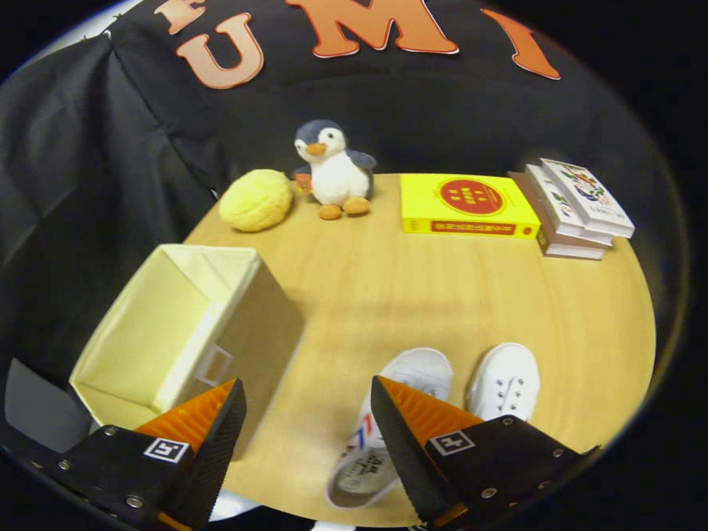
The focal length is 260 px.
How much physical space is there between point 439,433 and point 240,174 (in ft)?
3.518

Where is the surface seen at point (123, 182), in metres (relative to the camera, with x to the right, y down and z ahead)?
(-0.834, -0.385, 0.656)

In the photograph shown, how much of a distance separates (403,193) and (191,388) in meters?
0.495

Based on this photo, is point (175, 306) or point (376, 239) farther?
point (376, 239)

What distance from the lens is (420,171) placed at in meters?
0.689

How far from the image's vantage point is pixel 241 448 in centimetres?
22.4

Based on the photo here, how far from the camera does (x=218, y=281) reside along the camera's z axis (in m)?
0.328

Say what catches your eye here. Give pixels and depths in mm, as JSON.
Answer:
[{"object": "round wooden table", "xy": [422, 298], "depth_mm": 368}, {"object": "yellow book", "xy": [469, 207], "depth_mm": 441}, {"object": "cream fabric storage box", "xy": [183, 329], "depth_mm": 343}, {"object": "yellow knitted ball", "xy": [255, 200], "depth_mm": 485}, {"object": "plush penguin", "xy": [334, 170], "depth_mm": 479}]

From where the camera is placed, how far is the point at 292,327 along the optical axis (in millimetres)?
325

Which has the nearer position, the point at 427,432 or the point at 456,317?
the point at 427,432

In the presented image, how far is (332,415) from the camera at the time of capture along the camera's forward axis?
263mm

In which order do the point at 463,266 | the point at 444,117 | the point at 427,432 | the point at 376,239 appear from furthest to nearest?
the point at 444,117, the point at 376,239, the point at 463,266, the point at 427,432

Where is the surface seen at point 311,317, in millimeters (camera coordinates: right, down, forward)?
(-60, 87, 373)

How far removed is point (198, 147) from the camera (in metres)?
0.794

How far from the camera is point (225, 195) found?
489mm

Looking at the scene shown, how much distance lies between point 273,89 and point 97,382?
86.4 cm

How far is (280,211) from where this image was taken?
0.531 meters

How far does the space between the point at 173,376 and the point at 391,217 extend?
51.1cm
